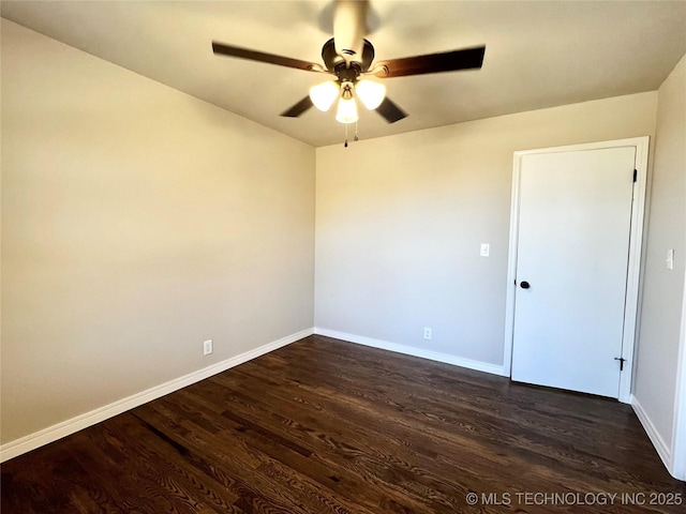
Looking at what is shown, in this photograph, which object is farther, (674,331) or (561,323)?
(561,323)

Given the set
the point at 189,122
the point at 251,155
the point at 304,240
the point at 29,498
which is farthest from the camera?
the point at 304,240

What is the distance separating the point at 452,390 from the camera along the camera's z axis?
2641mm

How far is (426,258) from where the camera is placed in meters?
3.28

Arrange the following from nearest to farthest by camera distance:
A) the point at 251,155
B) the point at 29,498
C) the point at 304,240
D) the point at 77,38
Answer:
the point at 29,498, the point at 77,38, the point at 251,155, the point at 304,240

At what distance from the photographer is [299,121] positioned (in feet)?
10.1

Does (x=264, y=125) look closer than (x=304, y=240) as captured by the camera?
Yes

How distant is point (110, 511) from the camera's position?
147 centimetres

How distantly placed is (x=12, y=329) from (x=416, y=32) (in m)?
2.86

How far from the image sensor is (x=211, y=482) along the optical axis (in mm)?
1640

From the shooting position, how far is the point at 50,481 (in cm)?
164

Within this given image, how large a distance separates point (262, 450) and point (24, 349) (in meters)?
1.53

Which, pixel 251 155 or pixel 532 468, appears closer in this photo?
pixel 532 468

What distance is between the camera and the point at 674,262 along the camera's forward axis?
183 centimetres

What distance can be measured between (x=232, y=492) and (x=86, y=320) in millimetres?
1468

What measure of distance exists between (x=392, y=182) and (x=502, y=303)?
1677 millimetres

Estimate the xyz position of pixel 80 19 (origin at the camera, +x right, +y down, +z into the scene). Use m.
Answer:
(-1.43, -1.30, 1.68)

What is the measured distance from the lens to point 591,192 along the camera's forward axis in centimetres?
249

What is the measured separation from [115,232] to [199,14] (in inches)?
59.2

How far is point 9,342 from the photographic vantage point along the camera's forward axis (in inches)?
69.1

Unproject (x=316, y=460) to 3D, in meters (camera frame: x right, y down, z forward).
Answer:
(-0.15, 1.19, 1.79)

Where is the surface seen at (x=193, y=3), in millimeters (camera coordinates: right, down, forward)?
(-755, -1281, 1551)

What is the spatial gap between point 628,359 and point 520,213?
1.42 m
